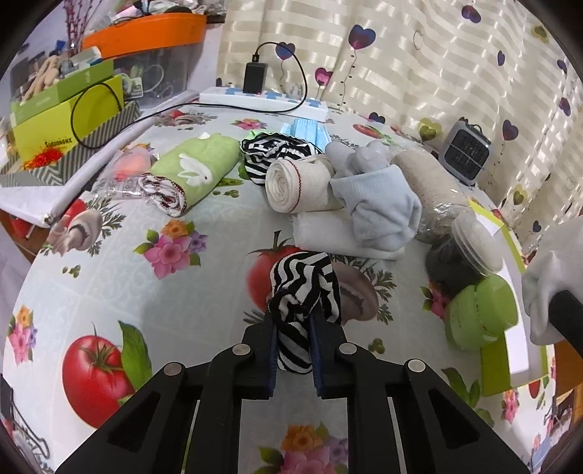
**Question:** Which has the larger depth value, the surface at (234, 62) or the surface at (442, 367)?
**Answer:** I'd go with the surface at (234, 62).

**Question:** Guess how far the surface at (127, 237) is from the lens.
**Answer:** 0.15 m, roughly.

**Question:** How much is the distance from the surface at (231, 291) to the surface at (188, 124)?
**Answer:** Close to 0.29 m.

